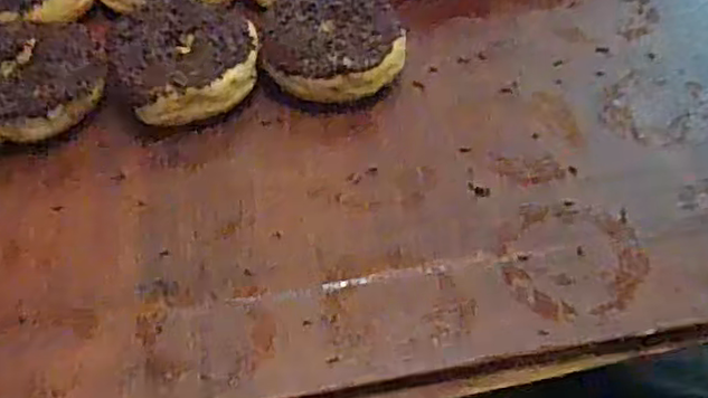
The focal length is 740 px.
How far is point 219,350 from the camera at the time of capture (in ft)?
1.149

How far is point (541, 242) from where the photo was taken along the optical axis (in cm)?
39.4

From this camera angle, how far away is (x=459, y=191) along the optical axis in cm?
41.4

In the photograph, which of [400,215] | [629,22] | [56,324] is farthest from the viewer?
[629,22]

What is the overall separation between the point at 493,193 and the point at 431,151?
44mm

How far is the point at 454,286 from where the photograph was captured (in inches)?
14.75

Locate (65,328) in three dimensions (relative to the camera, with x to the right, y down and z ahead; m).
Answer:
(-0.142, 0.063, 0.356)

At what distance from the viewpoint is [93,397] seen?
0.336 meters

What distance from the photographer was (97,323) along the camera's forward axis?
35.8 cm

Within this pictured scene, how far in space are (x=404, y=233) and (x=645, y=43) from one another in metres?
0.233

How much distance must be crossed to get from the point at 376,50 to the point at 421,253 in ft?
0.420

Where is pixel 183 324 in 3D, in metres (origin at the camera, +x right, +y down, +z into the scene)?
(-0.083, 0.061, 0.358)

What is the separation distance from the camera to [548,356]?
360 millimetres

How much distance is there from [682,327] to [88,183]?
31.8 centimetres

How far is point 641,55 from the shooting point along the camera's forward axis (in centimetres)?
49.2

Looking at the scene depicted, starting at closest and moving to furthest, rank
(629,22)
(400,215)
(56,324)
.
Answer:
(56,324)
(400,215)
(629,22)

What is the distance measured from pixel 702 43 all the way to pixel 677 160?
0.116 metres

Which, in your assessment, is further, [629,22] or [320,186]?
[629,22]

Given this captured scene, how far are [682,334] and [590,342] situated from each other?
0.158ft

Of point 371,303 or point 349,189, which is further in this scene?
point 349,189

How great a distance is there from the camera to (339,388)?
0.348 m

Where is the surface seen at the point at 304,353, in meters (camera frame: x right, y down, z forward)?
(-0.024, 0.074, 0.353)
